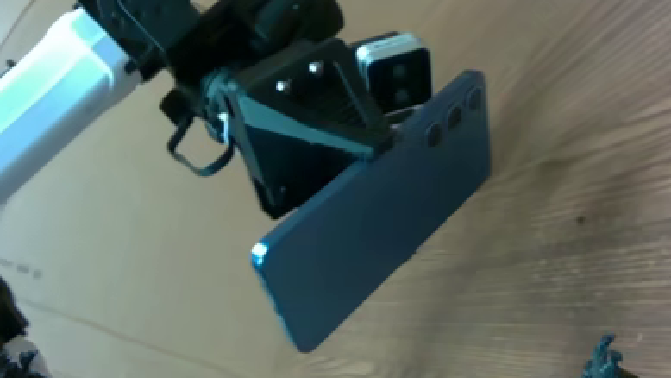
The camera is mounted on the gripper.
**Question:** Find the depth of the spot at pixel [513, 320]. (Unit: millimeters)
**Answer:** 379 mm.

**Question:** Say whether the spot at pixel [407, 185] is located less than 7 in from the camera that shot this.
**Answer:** No.

